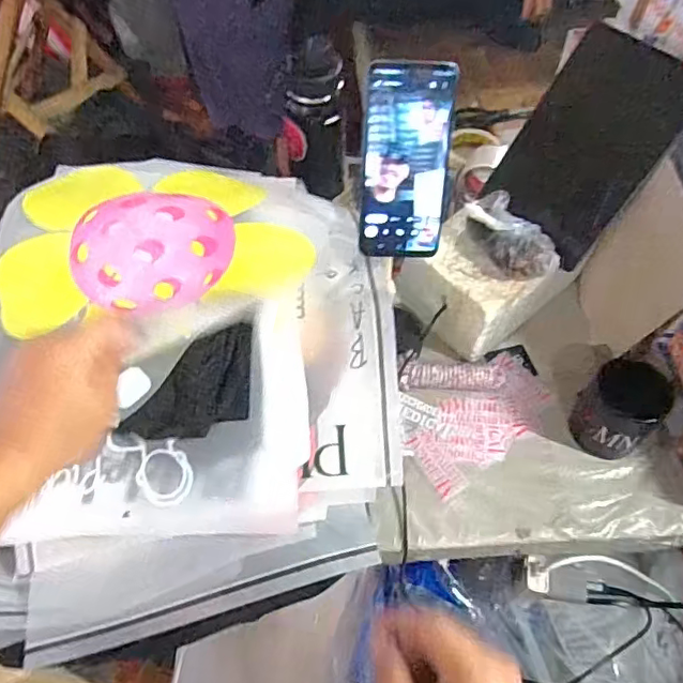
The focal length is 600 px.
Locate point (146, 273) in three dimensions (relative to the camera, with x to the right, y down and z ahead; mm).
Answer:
(-175, -61, 536)

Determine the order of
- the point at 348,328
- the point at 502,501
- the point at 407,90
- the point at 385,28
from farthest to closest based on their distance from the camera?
the point at 385,28 > the point at 502,501 > the point at 348,328 > the point at 407,90

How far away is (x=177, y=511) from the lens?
1.562 feet

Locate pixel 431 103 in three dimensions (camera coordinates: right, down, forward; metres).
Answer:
(0.076, -0.201, 0.504)

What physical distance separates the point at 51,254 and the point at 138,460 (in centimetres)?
21.1

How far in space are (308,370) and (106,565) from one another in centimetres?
24.3

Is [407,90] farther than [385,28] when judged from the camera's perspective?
No

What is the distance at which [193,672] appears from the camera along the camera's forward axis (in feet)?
4.062

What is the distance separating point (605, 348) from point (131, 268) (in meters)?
0.590

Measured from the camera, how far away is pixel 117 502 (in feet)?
1.548

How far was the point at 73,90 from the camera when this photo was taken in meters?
2.286

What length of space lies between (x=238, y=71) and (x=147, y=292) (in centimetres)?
91.8

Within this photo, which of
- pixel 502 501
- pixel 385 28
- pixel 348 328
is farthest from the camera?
pixel 385 28

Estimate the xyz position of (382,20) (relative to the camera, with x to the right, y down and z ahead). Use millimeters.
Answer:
(86, -668, 1245)

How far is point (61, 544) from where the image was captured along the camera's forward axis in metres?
0.515

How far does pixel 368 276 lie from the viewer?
0.592m

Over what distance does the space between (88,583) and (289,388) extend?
240 mm

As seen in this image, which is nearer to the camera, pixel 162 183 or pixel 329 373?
pixel 329 373

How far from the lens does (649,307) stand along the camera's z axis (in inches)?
27.97

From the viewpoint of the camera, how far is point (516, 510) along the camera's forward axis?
2.163 ft

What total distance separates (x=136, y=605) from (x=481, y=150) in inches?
30.10

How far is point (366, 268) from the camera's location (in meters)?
0.603

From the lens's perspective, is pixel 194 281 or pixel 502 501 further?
pixel 502 501
